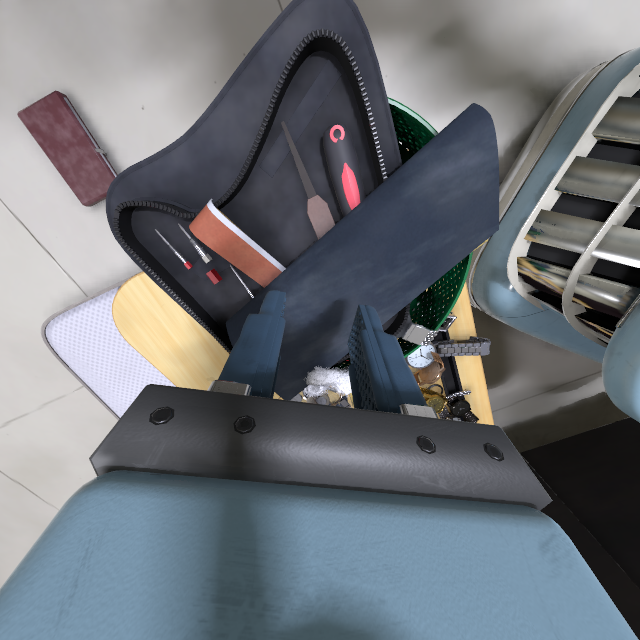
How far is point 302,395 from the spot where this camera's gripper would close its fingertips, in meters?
0.23

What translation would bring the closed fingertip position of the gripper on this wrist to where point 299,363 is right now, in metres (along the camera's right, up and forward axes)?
(-0.016, -0.036, 0.056)

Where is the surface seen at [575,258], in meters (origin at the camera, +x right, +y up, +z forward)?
(0.369, 0.089, 0.373)

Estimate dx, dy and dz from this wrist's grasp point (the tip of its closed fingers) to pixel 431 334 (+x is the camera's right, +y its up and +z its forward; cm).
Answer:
(10.7, -1.5, 9.2)

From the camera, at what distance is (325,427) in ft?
0.20

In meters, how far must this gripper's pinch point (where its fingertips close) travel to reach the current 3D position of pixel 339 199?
0.09

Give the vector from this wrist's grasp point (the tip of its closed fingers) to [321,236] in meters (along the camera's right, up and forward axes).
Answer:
(0.002, 0.063, 0.043)

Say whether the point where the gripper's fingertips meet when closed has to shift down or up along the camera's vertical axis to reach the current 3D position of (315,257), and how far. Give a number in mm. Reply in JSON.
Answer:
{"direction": "up", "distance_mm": 43}

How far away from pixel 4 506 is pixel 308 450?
1.35m

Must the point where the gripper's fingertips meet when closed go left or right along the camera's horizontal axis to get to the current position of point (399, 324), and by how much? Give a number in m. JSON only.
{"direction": "right", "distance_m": 0.068}

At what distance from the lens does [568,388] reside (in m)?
0.74

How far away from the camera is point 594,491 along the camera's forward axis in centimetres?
54.5

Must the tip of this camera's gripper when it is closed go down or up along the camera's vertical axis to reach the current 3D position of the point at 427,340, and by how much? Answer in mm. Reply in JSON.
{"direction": "down", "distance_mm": 21}

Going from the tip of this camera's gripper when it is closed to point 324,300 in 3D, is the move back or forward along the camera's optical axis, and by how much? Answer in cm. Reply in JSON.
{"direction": "forward", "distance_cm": 3.2}

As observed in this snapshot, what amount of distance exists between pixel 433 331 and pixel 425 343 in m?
0.01

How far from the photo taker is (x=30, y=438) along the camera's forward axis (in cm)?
70.3

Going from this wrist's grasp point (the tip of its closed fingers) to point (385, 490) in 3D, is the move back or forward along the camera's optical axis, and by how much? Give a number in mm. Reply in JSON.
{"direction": "back", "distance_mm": 101}

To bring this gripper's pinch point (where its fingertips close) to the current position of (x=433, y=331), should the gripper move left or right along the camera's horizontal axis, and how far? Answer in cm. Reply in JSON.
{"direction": "right", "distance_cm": 10.8}

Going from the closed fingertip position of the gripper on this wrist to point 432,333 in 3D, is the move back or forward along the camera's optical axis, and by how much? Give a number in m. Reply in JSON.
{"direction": "forward", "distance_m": 0.092}
